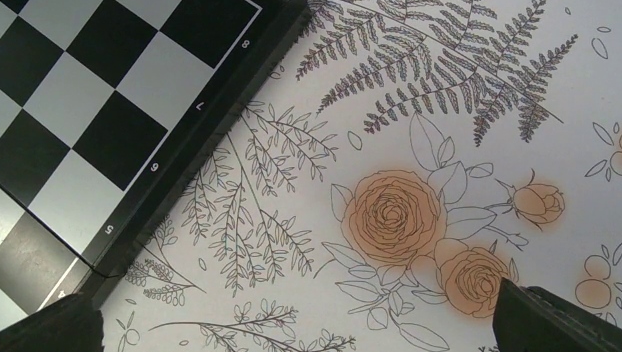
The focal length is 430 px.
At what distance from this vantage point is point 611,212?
0.557 ft

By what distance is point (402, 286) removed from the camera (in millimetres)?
176

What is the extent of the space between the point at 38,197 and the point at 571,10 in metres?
0.239

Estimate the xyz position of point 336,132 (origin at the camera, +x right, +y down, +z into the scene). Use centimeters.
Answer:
(1.1, -1.9, 18.5)

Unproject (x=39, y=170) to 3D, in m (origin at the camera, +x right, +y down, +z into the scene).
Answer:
(-0.117, -0.002, 0.181)

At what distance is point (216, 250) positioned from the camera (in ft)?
0.609

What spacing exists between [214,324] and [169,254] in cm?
3.6

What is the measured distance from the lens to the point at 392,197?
18.0cm

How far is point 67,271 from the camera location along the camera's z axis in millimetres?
175

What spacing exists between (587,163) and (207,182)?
0.157 m

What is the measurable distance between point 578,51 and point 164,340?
21.2 cm

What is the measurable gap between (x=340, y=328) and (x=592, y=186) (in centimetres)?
11.5

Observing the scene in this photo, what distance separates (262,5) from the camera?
0.177m

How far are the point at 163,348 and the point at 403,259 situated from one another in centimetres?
10.9

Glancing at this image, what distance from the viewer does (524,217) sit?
0.173m

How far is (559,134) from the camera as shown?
175 millimetres

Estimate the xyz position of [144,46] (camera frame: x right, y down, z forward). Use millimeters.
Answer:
(-72, -56, 181)

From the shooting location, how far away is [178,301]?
18.5 cm
